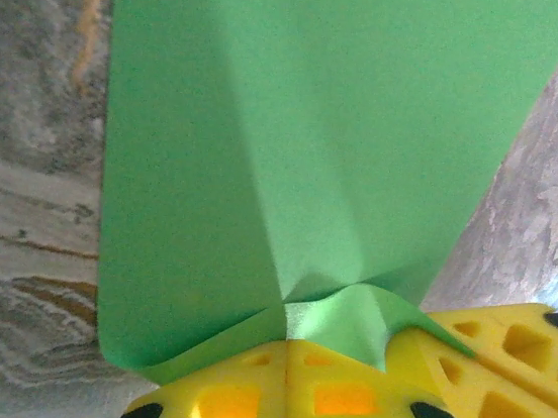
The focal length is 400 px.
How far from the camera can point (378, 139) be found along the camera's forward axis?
0.252ft

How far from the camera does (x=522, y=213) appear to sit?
149mm

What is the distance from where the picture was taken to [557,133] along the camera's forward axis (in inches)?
5.14

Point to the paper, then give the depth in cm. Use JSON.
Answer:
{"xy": [303, 122], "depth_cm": 6.3}

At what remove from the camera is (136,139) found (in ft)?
0.158

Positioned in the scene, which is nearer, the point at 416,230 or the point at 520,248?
the point at 416,230

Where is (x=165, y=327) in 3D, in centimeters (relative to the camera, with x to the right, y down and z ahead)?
(-1.9, 2.0, 6.6)

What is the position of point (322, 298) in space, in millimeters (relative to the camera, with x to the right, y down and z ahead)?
(10, 21, 93)

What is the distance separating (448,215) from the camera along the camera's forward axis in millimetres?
112

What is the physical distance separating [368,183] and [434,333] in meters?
0.049

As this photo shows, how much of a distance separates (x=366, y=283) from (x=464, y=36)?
6.0cm

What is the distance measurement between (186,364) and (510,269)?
0.164 m

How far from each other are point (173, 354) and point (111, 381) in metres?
0.011

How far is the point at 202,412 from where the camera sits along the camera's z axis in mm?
67

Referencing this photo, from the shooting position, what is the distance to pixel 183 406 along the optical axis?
62 millimetres

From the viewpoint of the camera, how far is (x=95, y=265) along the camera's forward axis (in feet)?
0.173

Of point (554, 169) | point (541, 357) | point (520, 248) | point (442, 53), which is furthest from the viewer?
point (520, 248)

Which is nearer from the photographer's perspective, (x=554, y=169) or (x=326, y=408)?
(x=326, y=408)
